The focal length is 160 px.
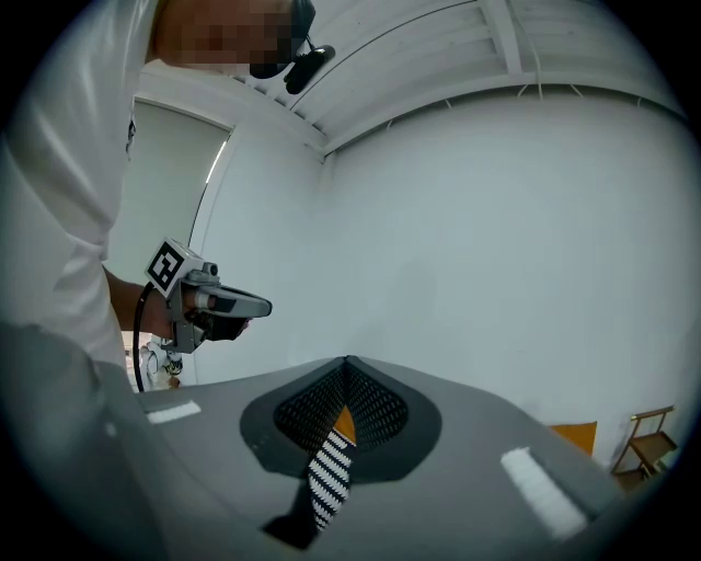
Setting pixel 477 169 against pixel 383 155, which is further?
pixel 383 155

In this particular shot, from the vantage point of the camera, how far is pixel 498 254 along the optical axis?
2.220 feet

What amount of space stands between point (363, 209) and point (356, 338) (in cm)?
106.4

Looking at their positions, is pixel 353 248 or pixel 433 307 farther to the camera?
pixel 353 248

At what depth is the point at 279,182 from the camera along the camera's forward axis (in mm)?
1408

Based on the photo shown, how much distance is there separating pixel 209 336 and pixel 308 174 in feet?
6.225

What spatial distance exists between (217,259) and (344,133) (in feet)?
5.576

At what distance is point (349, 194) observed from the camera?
4.904 feet

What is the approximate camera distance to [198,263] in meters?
0.204

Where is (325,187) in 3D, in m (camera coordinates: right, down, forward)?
(-0.273, -1.010, 1.668)

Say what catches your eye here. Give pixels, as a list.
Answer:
- striped cushion [330, 477]

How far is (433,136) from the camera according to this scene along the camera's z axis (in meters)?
0.972

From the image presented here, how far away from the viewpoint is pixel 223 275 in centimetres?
112.9

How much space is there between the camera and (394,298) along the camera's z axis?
1058mm

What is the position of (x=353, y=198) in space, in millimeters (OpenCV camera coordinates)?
(25, -759, 1457)

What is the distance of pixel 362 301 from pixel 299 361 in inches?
39.55

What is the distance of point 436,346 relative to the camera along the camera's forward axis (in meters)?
0.829

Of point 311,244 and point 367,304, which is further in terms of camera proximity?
point 311,244
